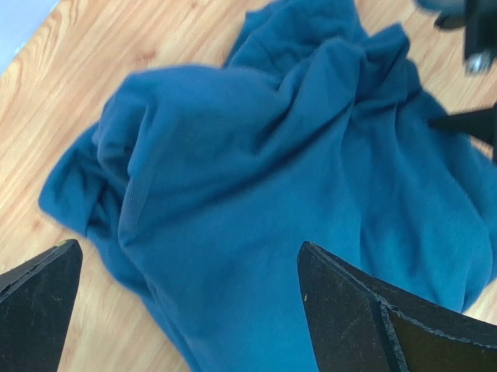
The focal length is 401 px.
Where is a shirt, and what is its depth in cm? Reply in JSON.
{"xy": [272, 191], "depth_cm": 22.7}
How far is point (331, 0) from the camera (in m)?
0.270
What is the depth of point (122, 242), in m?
0.221
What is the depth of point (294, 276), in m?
0.223
